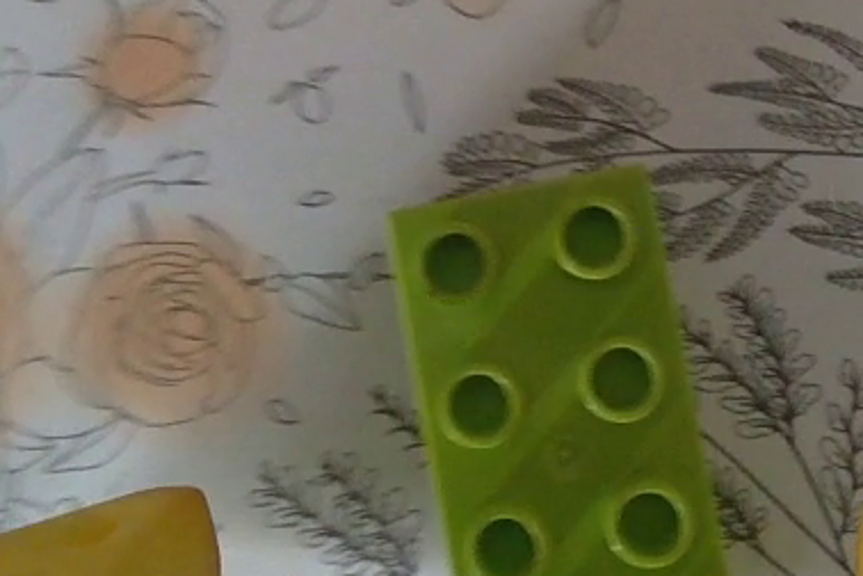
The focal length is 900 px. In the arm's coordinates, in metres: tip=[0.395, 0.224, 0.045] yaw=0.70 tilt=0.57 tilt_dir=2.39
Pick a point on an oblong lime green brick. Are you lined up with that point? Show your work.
Oblong lime green brick: pixel (567, 451)
Spot straight below the gripper: (542, 513)
Offset right in the picture ≈ 0.004 m
Offset up in the picture ≈ 0.007 m
Picture right, in the arm's axes = (cos(yaw), sin(yaw)) = (cos(0.70), sin(0.70)) = (0.765, 0.644)
Picture up, in the arm's axes = (-sin(yaw), cos(yaw)) = (-0.644, 0.765)
Move = offset right × picture right + offset up × picture up = 0.004 × (0.765, 0.644) + 0.007 × (-0.644, 0.765) = (-0.001, 0.008) m
New position = tip + move = (0.395, 0.224) + (-0.001, 0.008) = (0.394, 0.232) m
Length of the move = √((-0.001)² + 0.008²) = 0.008 m
Lined up (within 0.02 m)? 0.008 < 0.02, so yes
